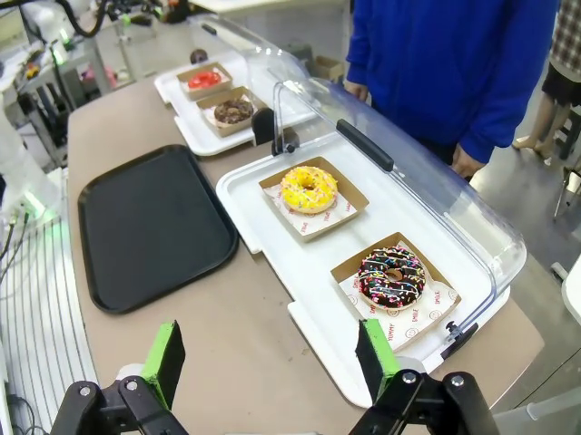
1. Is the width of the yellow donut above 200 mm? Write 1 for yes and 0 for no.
0
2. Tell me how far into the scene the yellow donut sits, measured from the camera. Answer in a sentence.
The camera's distance to the yellow donut comes out to 546 mm.
